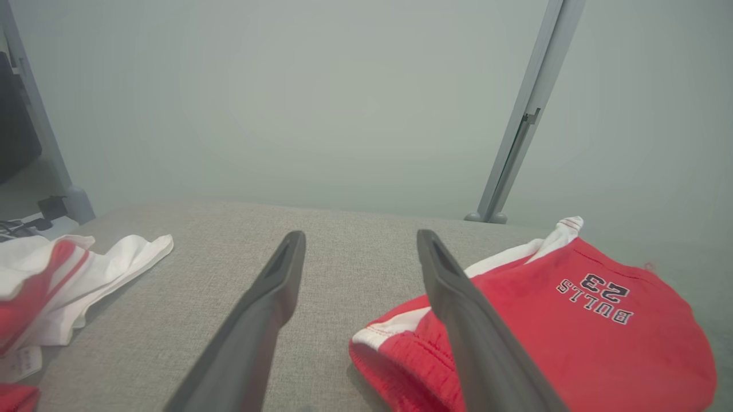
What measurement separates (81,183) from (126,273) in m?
0.609

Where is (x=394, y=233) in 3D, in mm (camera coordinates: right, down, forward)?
(36, 19, 354)

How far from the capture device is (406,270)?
28.1 cm

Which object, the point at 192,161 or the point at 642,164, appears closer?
the point at 192,161

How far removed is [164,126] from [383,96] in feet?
1.498

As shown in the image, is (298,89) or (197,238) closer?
(197,238)

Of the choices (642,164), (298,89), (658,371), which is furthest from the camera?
(642,164)

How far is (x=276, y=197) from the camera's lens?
2.182 ft

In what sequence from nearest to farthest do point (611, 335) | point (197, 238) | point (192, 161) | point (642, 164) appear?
1. point (611, 335)
2. point (197, 238)
3. point (192, 161)
4. point (642, 164)

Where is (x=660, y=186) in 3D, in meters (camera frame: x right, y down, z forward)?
(0.769, -0.084, 0.700)

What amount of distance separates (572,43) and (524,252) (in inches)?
20.30

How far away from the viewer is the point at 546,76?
572 millimetres

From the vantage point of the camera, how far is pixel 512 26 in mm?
517

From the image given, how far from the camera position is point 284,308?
80 mm

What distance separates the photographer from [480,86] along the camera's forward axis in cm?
57.0

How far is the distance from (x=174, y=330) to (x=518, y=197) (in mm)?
755

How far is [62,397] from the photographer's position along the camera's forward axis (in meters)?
0.153

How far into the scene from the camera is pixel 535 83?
1.907 ft

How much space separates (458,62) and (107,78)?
2.234ft

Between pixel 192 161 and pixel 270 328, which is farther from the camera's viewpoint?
pixel 192 161

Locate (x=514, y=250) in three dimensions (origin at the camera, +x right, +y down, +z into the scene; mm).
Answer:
(160, 36, 302)

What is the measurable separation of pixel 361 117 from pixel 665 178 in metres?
0.795

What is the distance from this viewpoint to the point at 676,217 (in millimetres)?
751
